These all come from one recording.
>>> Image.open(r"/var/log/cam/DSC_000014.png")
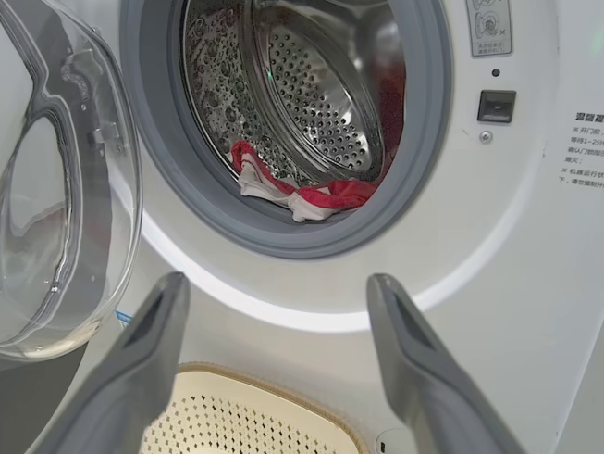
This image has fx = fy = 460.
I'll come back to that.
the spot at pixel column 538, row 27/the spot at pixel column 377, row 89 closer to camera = spot at pixel column 538, row 27
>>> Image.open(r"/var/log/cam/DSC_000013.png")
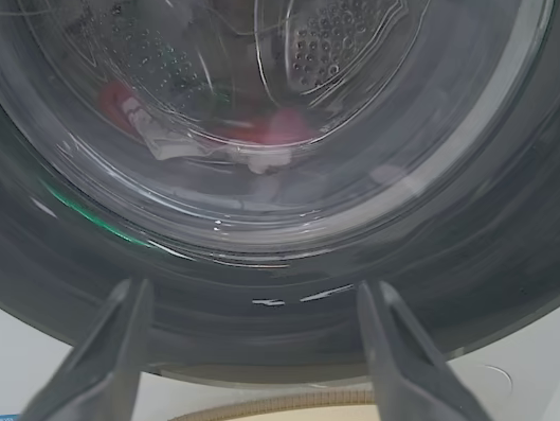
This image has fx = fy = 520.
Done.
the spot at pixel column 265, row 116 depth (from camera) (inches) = 15
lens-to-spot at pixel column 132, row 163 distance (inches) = 14
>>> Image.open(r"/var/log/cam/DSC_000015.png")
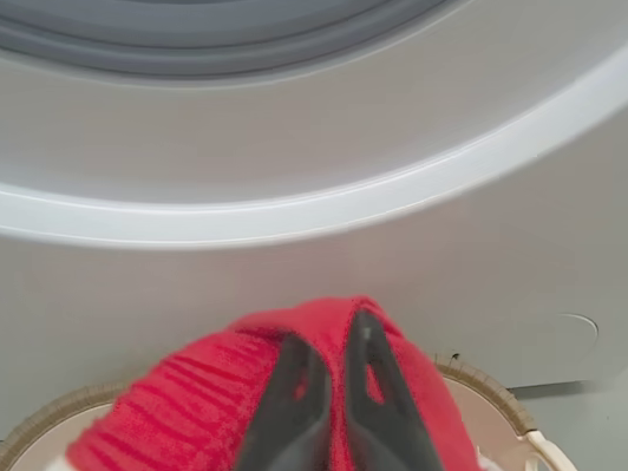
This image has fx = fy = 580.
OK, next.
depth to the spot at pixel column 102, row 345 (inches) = 13
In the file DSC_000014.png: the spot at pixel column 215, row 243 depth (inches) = 20
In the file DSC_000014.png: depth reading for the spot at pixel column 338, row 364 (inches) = 18
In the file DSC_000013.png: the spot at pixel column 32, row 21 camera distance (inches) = 12
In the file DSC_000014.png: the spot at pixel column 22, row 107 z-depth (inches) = 11
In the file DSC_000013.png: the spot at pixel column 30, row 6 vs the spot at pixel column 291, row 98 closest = spot at pixel column 30, row 6
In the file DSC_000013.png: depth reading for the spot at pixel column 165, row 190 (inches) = 14
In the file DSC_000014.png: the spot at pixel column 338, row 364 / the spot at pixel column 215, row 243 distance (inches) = 7
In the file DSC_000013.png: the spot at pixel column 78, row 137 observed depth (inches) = 13
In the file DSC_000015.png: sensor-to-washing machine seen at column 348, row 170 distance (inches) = 10
